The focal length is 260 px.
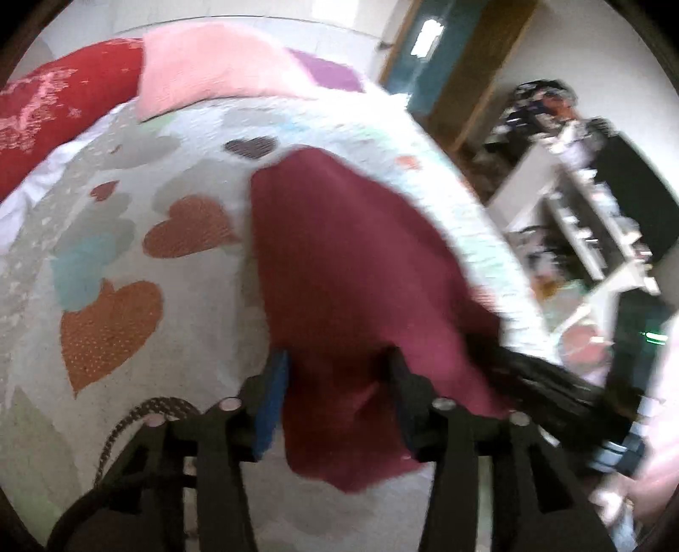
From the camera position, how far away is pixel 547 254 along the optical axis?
44.50 inches

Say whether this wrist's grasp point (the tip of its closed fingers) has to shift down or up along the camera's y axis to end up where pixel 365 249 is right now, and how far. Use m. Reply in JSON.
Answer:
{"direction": "up", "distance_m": 0.057}

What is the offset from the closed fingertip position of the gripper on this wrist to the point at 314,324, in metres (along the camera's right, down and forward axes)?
(-0.013, -0.013, 0.011)

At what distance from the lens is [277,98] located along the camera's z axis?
457mm

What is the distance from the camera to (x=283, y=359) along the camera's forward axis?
10.6cm

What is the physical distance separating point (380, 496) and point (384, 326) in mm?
131

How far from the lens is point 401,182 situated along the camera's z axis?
14.09 inches

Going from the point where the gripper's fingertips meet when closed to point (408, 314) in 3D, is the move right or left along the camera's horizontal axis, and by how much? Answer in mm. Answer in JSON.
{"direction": "right", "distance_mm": 41}

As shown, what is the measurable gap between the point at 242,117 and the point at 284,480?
1.666ft

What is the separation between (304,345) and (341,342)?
0.021 metres

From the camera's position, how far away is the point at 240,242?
0.737 ft

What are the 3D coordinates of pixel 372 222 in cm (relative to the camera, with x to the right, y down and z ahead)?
(2.7, -4.8, 20.1)

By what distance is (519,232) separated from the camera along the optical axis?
1.355 metres

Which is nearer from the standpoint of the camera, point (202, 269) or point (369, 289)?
point (369, 289)

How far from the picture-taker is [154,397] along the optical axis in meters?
0.133

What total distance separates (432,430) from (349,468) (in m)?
0.068

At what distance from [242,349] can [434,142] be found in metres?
2.660

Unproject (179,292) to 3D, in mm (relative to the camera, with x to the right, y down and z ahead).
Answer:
(-128, 7, 181)

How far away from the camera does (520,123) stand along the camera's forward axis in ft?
4.491

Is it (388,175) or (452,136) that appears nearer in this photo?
(388,175)

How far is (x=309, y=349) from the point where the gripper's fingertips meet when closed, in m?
0.016

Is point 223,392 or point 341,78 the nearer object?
point 223,392

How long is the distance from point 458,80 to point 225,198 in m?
3.152

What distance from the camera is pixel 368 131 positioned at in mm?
453

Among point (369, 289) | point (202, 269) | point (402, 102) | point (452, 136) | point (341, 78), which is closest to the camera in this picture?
point (369, 289)

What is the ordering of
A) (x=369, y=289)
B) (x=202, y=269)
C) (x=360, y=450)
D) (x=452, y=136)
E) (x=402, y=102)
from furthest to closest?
(x=402, y=102), (x=452, y=136), (x=202, y=269), (x=369, y=289), (x=360, y=450)

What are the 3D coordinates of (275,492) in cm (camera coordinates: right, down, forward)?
(-4.1, 13.6, 12.5)
